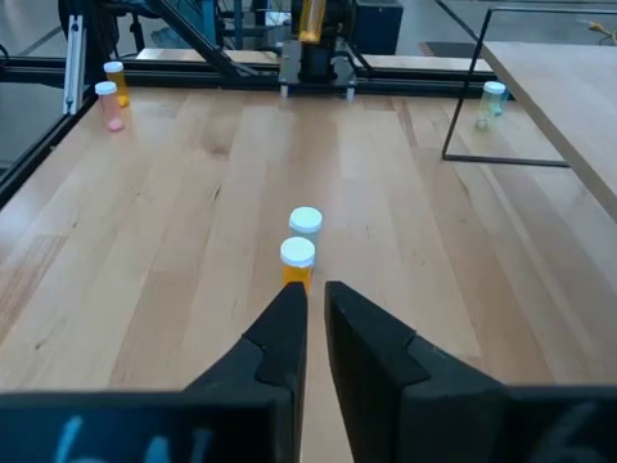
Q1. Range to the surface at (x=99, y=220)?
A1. 421mm

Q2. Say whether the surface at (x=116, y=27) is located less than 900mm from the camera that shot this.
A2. yes

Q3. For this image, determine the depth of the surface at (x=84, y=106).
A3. 619mm

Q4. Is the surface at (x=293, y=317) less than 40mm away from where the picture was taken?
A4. no

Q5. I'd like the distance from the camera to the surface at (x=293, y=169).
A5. 515mm

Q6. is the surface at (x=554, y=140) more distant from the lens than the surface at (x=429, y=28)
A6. no

